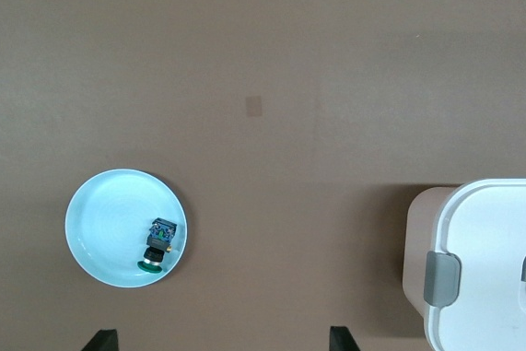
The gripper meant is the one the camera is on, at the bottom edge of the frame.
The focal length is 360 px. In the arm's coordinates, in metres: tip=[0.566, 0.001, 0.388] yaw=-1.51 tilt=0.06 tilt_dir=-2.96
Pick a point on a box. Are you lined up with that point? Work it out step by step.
Box: at (495, 278)
Where the gripper would land: (240, 201)
Error right in the picture ≈ 0.298 m
Error up in the picture ≈ -0.073 m
Picture right, in the arm's axes = (cos(yaw), sin(yaw)) = (cos(-1.51), sin(-1.51)) = (0.061, -0.998)
Picture up, in the arm's axes = (-sin(yaw), cos(yaw)) = (0.998, 0.061)
Move = error right × picture right + error up × picture up = 0.298 × (0.061, -0.998) + (-0.073) × (0.998, 0.061) = (-0.055, -0.302) m
Goal = tip + move = (0.566, 0.001) + (-0.055, -0.302) = (0.511, -0.301) m
Length of the move = √((-0.055)² + (-0.302)²) = 0.307 m
Lined up (within 0.02 m)? 0.307 ≥ 0.02, so no
